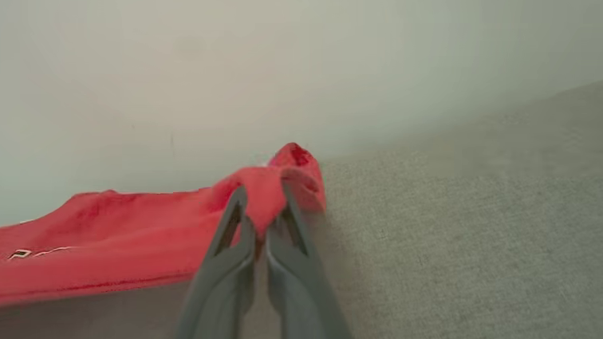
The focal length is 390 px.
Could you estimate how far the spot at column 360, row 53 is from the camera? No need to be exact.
about 410 millimeters
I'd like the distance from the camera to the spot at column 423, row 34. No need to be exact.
about 403 millimeters
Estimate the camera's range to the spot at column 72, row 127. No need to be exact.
about 445 millimeters
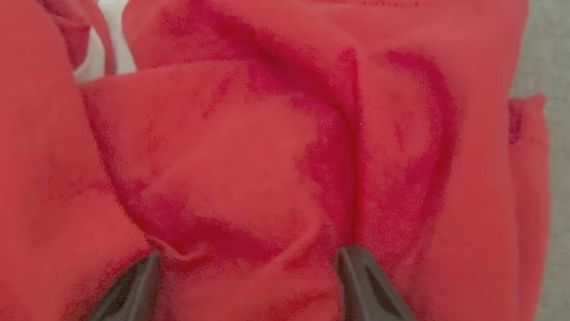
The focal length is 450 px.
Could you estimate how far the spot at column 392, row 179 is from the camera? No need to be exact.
about 118 millimeters
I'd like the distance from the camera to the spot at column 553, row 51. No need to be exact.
about 184 millimeters
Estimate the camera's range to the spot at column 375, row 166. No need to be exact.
about 117 millimeters
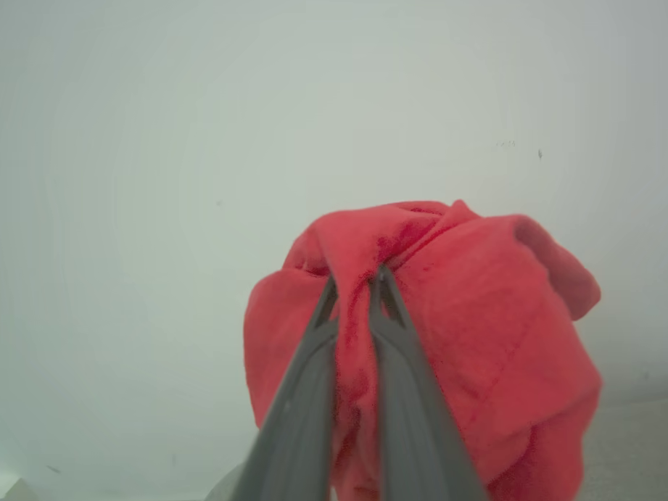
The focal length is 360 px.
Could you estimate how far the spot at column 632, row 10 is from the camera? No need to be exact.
about 306 millimeters
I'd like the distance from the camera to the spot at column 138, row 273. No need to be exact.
about 477 millimeters
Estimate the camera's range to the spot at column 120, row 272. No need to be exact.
about 481 millimeters
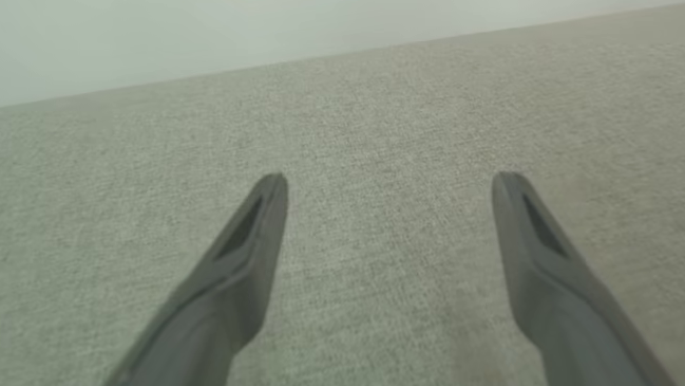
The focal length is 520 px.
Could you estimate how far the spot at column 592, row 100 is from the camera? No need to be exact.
about 211 millimeters
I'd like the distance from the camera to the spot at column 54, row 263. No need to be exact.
about 165 millimeters
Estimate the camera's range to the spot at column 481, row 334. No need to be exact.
about 126 millimeters
